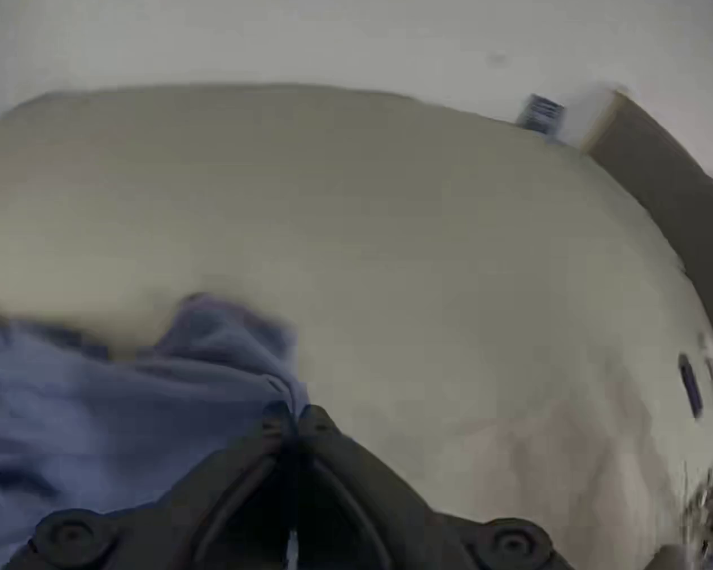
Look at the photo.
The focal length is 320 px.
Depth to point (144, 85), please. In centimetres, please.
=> approximately 60 cm
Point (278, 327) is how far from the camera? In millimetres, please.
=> approximately 298 mm
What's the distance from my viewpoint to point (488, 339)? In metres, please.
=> approximately 0.36 m
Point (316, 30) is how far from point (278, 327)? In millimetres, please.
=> approximately 762 mm
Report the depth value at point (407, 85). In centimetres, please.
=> approximately 83 cm
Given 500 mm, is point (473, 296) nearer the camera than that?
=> yes
